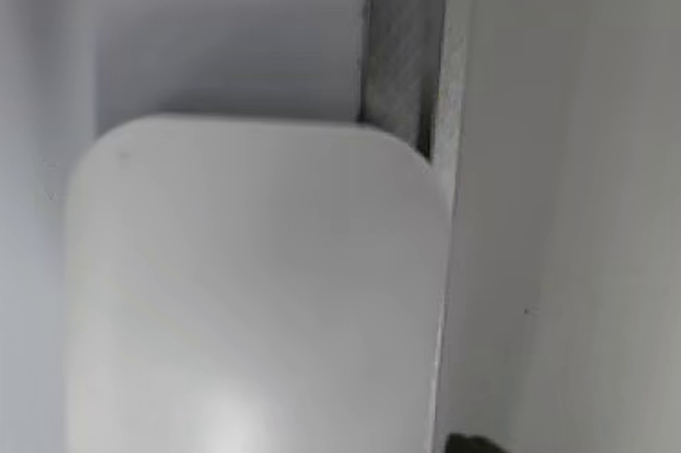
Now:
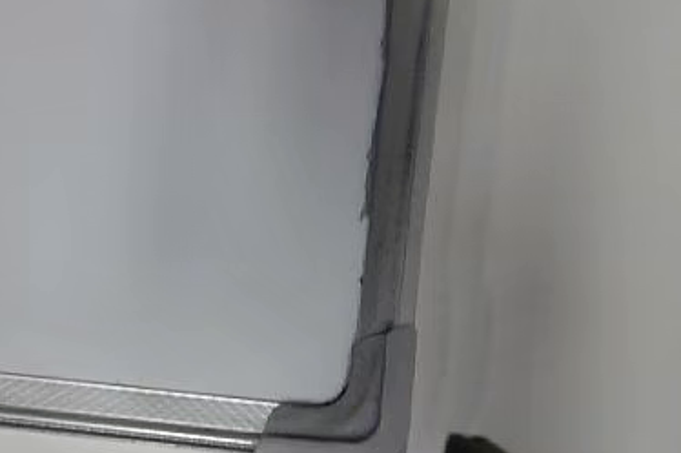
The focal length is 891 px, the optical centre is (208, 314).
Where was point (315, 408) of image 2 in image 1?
out of view
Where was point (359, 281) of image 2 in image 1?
out of view
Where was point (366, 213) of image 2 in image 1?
out of view
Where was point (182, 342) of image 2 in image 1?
out of view
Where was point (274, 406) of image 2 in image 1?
out of view
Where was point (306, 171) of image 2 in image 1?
out of view
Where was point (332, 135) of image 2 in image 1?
out of view
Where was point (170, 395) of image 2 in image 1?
out of view
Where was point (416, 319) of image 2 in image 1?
out of view
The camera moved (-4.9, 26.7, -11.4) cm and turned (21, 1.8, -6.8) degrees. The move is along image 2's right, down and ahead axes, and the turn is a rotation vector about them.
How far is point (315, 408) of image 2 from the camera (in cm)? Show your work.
In image 1: out of view, so can't triangulate
Depth ≈ 28.6 cm
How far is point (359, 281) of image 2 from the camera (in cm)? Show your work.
In image 1: out of view, so can't triangulate
Depth ≈ 28.9 cm
